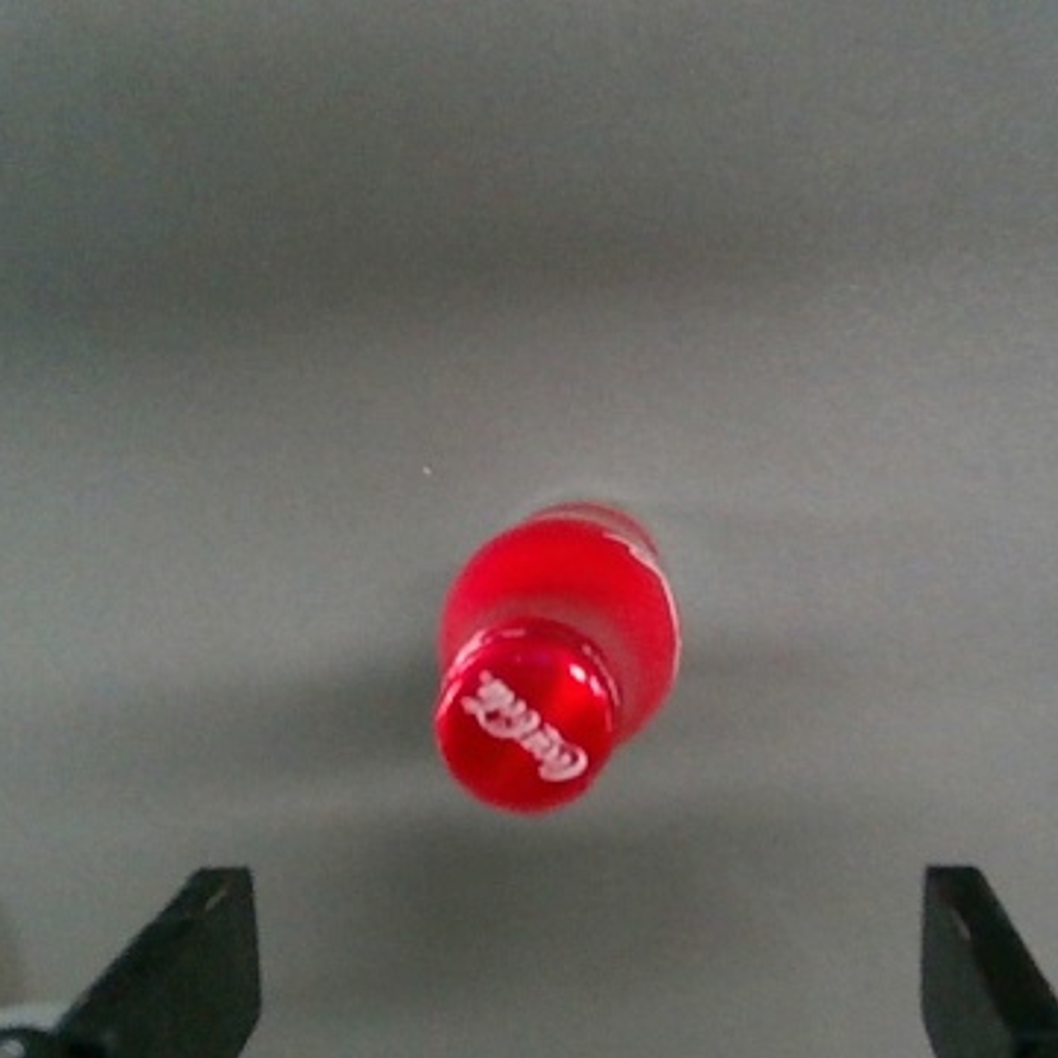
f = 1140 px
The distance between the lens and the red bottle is 170 mm.
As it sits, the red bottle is 184 mm tall.
